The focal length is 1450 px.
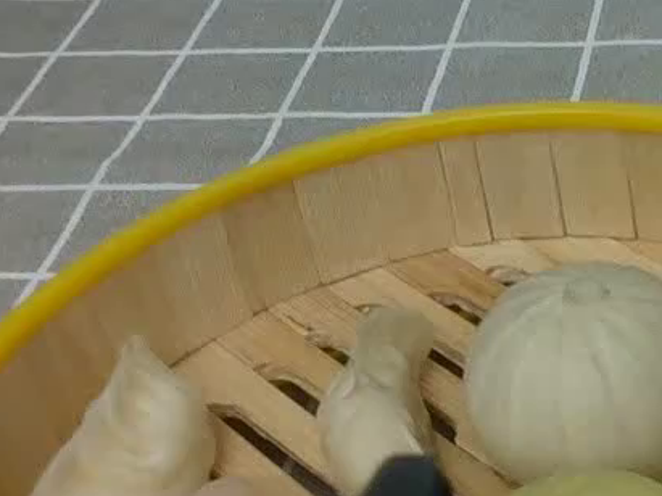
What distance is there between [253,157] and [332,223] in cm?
7.7

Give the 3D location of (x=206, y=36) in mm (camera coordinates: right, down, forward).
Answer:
(-40, -69, 485)

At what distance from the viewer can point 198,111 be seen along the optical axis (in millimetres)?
451

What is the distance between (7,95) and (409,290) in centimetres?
17.9

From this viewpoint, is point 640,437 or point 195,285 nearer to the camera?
point 640,437

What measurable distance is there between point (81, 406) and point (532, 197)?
4.51 inches

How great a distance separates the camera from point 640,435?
26.6 cm

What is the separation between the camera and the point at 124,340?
1.093 feet

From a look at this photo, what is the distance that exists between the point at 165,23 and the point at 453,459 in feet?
0.788

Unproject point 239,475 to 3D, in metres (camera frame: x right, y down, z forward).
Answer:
(-0.019, 0.048, 0.314)

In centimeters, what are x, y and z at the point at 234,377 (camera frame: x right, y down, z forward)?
(-2.2, 3.0, 34.1)

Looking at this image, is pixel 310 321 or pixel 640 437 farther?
pixel 310 321

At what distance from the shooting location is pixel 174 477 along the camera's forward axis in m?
0.303

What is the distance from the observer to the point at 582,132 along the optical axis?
1.109 feet

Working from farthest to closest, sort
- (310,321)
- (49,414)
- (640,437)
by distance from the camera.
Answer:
(310,321), (49,414), (640,437)

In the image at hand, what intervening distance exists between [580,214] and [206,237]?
0.090m

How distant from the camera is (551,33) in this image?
0.449 meters

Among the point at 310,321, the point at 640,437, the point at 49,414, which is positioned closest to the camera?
the point at 640,437

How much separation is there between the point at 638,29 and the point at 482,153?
0.392ft

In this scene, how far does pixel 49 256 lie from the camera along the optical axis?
408mm

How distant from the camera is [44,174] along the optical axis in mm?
439

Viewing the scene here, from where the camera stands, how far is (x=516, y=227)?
361mm
